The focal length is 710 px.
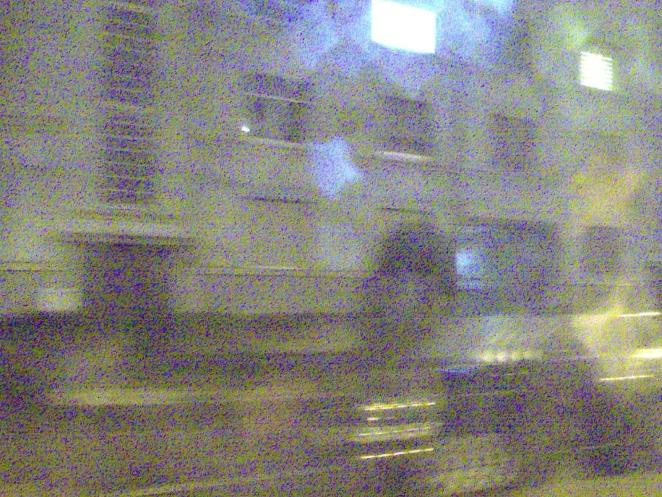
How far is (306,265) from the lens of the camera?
1873 centimetres

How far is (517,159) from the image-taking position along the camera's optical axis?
70.2ft

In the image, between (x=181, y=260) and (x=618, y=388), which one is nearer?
(x=618, y=388)

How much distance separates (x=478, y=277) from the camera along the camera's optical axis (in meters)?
25.8

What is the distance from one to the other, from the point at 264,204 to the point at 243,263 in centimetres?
160

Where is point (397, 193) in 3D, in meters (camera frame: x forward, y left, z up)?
(19.78, -1.86, 1.46)

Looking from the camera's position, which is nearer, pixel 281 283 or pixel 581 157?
pixel 281 283

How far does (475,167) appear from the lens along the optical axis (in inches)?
813

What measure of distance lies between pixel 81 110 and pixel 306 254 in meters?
5.90

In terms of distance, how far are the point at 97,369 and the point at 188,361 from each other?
1.24 m

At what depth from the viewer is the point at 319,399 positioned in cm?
1042

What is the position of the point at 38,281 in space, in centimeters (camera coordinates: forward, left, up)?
(1677, 610, -70)

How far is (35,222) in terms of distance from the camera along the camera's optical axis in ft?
55.3

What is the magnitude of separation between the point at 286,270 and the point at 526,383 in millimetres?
13483

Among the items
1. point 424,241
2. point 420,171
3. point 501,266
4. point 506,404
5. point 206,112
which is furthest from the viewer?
point 501,266

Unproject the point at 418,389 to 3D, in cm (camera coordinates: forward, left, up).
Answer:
(535, -66, -103)

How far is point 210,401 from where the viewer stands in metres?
10.2

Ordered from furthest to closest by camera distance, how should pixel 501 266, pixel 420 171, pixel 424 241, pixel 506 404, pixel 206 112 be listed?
1. pixel 501 266
2. pixel 420 171
3. pixel 206 112
4. pixel 424 241
5. pixel 506 404

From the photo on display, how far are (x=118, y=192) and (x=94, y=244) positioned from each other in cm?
128

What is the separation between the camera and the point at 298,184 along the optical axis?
18.9m

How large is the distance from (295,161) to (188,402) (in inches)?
383

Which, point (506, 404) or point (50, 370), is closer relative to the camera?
point (506, 404)

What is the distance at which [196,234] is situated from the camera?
17976mm
